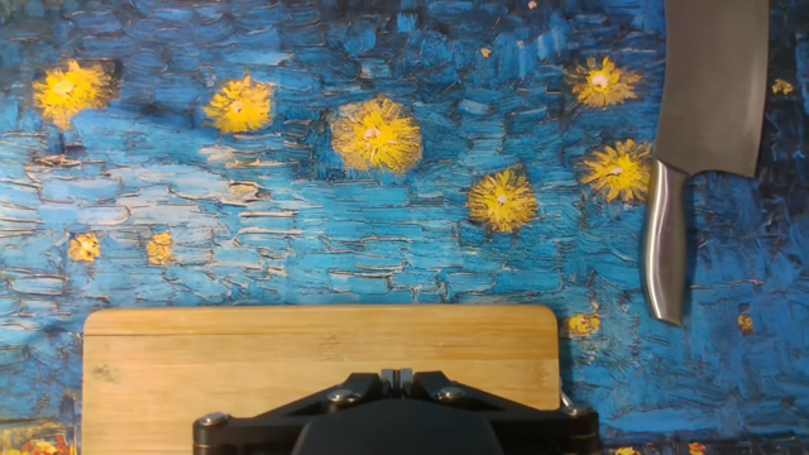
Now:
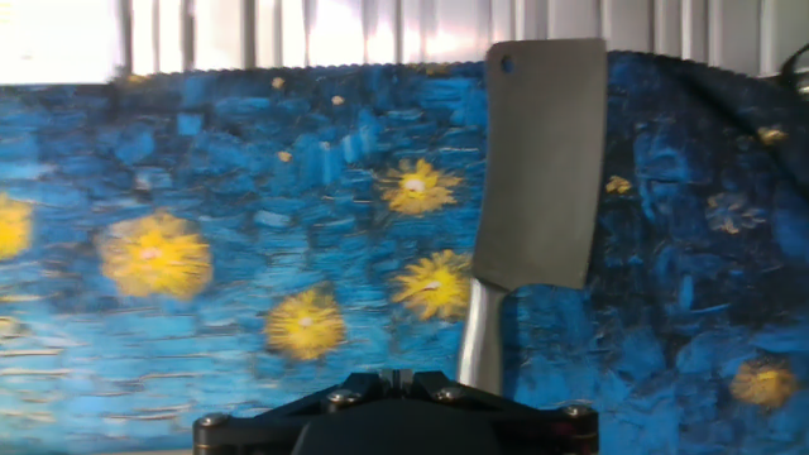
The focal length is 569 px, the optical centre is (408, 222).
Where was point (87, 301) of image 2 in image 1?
[320, 170]
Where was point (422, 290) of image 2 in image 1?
[606, 175]
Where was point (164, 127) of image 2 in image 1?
[385, 24]
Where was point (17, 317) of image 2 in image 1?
[259, 183]
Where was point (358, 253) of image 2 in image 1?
[550, 138]
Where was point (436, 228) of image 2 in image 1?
[619, 119]
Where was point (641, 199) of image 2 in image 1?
[803, 100]
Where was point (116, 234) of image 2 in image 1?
[344, 114]
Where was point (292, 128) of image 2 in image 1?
[492, 28]
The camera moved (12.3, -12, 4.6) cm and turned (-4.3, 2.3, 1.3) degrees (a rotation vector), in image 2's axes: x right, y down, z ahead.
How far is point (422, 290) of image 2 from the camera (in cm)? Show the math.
Same point in image 1: (606, 175)
Lens distortion: small
Corrected for the turn = (606, 175) rotated by (4.3, -2.3, -1.3) degrees = (581, 128)
Disparity in y = 128 - 290 = -162 px
Pixels from centre = 128 - 222 = -94 px
Depth = (focal length * move down - pixels from centre * move ahead) / disparity = (569 * (-12) - (-94) * 4.6) / (-162) = (-6828 - (-432.4)) / (-162) = -6395.6 / (-162) = 39.5 cm
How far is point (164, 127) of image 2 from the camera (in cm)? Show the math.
Same point in image 1: (385, 24)
Lens distortion: small
Corrected for the turn = (385, 24) rotated by (4.3, -2.3, -1.3) degrees = (356, -25)
Disparity in x = 356 - 164 = 192 px
Pixels from centre = 356 - 408 = -52 px
Depth = (focal length * move right - pixels from centre * move ahead) / disparity = (569 * 12.3 - (-52) * 4.6) / 192 = (6998.7 - (-239.2)) / 192 = 7237.9 / 192 = 37.7 cm
